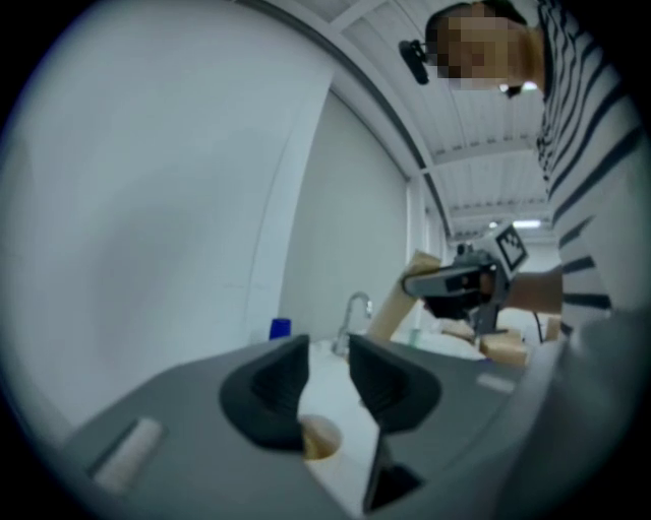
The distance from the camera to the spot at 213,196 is 0.312m.
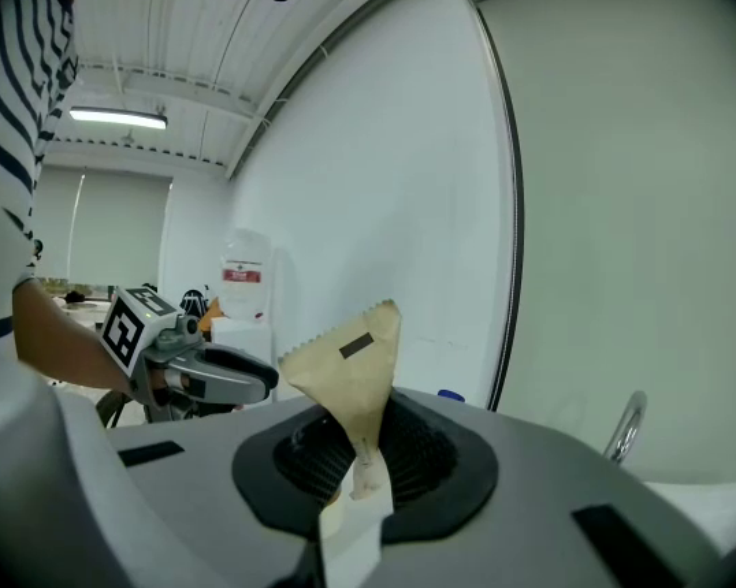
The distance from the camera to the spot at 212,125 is 1.795m.
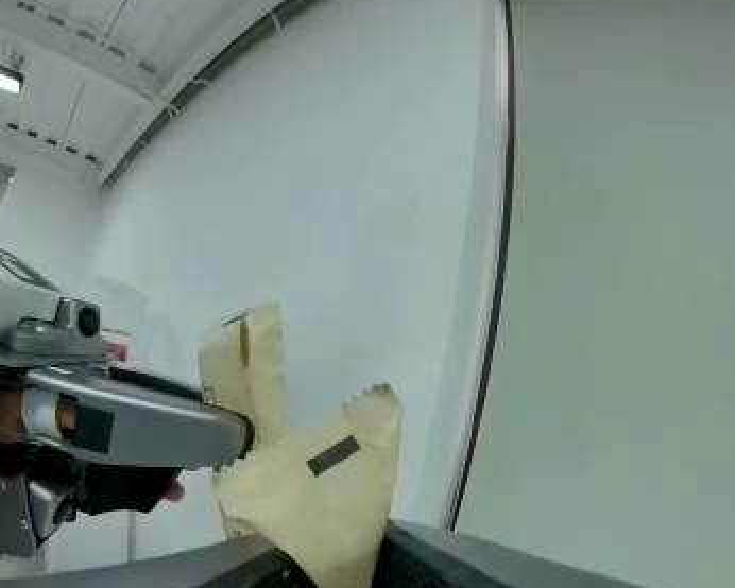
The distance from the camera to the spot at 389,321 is 0.509m.
